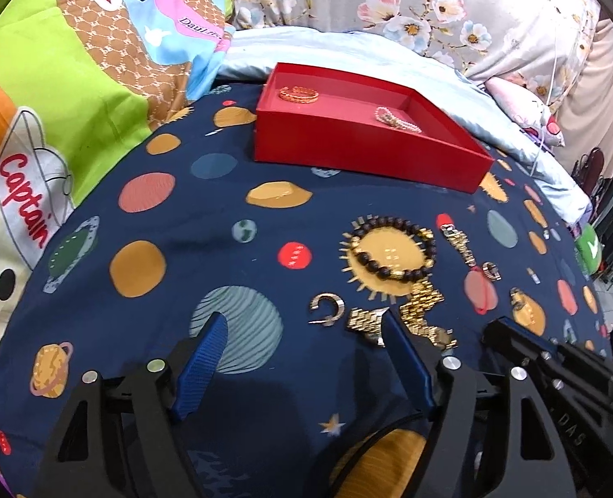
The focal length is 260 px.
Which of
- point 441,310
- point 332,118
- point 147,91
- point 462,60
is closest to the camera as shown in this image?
point 441,310

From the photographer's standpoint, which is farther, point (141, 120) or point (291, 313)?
point (141, 120)

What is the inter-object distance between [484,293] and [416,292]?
68 mm

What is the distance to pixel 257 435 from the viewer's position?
8.9cm

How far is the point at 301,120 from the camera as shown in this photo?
179mm

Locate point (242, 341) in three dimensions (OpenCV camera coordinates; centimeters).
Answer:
(-3.2, 4.6, 11.7)

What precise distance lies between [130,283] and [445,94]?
734 mm

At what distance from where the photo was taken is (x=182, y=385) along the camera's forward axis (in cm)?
6.2

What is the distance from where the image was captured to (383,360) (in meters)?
0.121

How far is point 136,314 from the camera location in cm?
11.2

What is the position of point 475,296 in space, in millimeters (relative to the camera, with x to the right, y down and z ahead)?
(126, 36, 158)

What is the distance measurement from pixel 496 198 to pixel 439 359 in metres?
0.284

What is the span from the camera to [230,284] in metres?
0.135

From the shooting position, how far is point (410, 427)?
98mm

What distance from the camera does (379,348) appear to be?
126 millimetres

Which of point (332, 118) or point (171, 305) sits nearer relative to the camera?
point (171, 305)

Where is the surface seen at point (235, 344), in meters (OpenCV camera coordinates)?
(-0.035, 0.047, 0.116)

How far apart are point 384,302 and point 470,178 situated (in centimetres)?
18.1

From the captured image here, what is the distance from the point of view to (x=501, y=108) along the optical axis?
0.765 meters

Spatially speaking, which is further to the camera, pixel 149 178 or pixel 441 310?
pixel 149 178

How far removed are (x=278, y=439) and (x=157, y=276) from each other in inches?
4.23

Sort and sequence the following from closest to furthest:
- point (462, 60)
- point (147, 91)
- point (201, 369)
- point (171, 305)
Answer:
point (201, 369), point (171, 305), point (147, 91), point (462, 60)
